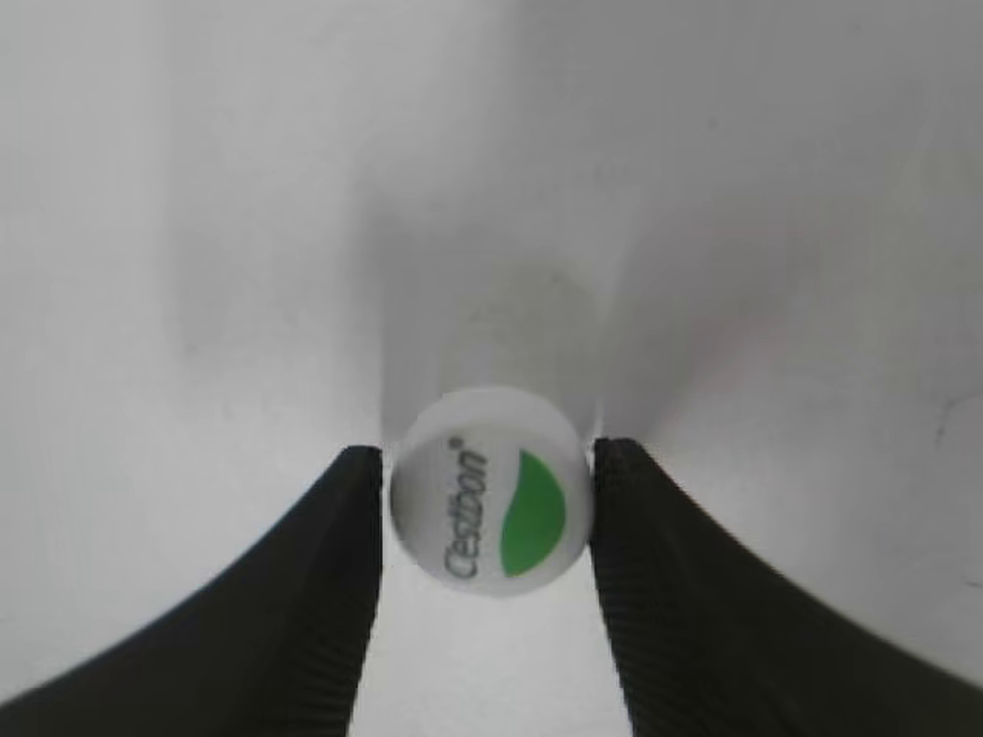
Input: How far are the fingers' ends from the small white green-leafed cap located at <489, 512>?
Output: 1.3 cm
